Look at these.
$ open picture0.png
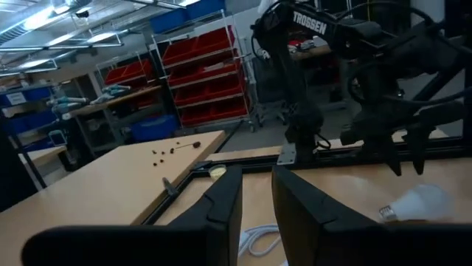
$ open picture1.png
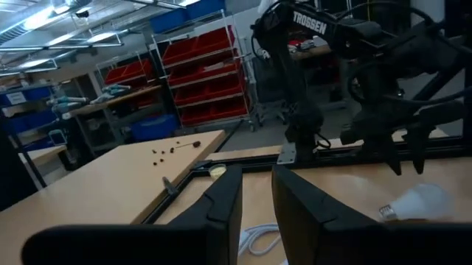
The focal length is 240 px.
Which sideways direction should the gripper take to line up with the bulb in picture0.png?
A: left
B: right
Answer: B
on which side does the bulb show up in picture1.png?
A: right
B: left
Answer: A
